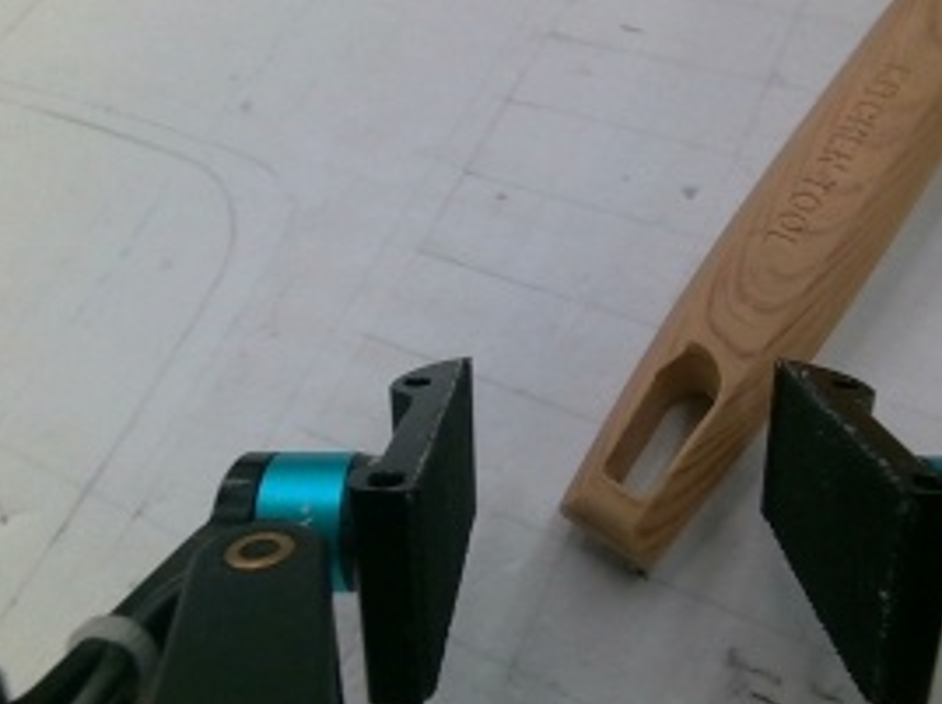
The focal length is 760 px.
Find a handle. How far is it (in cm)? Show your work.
Position in the image: (810, 232)
Endpoints: (744, 207), (860, 285)
Apparent span = √((860 - 744)² + (285 - 207)²) = 140 px
True span ≈ 2.1 cm
Distance = focal length × true span / apparent span = 760 × 2.1 / 140 = 11.4 cm
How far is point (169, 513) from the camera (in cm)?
12.7
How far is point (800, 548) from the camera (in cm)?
8.7
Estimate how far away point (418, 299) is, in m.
0.14
